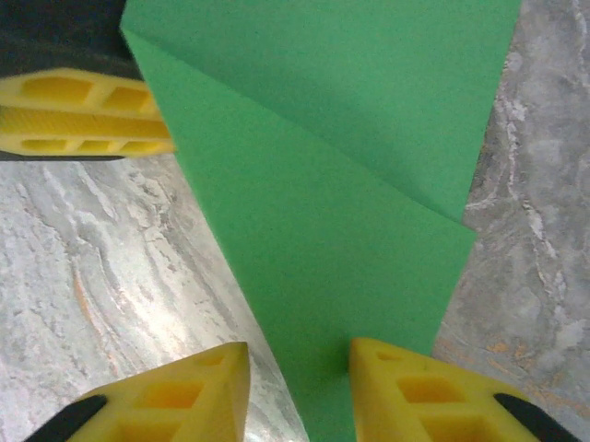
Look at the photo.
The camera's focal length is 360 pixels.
### Need depth of the point at [328, 424] from the camera. Answer in inches. No need to be exact. Tell me briefly.
4 in, roughly.

### Say whether the point at [55, 281] sits closer to the lens than the point at [575, 376] does.
nope

### what depth is the point at [543, 87] at
Answer in inches. No need to be exact. Tell me briefly.
About 4 in.

### How far into the scene is the point at [115, 366], counting from the camera in inches? No need to be exact. Tell me briefly.
It's 5 in away.

### I'm checking: the point at [334, 154] further than 2 in from the camera?
yep

